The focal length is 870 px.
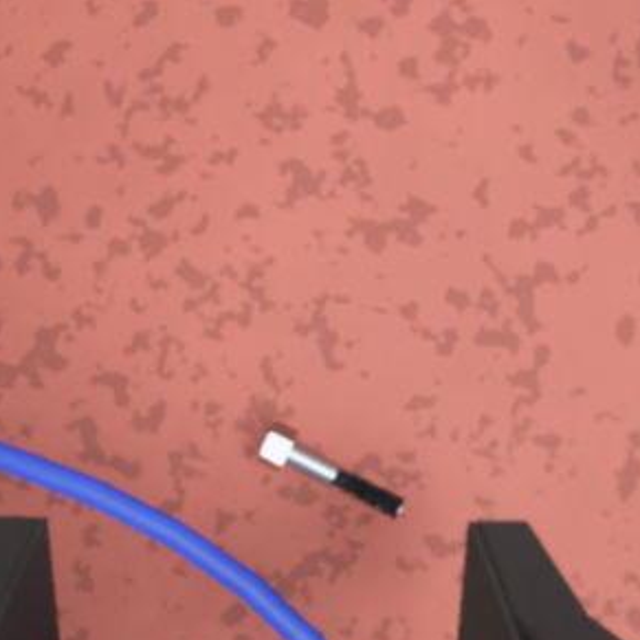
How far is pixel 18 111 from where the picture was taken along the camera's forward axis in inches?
6.95

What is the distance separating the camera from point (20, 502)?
0.174 m

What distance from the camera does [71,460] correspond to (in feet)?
0.570

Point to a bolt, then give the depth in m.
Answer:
[324, 469], 0.165 m

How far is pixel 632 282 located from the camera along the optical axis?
0.555 feet

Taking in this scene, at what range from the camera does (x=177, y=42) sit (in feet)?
0.574

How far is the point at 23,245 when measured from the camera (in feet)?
0.576

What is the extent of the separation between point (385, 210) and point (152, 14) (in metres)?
0.062

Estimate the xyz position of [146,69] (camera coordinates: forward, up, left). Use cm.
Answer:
(17.5, 5.1, 3.5)

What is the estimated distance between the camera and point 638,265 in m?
0.169

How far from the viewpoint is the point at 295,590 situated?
0.171 metres

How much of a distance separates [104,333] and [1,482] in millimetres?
38

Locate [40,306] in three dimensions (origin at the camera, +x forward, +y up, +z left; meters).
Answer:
(0.175, 0.003, 0.057)
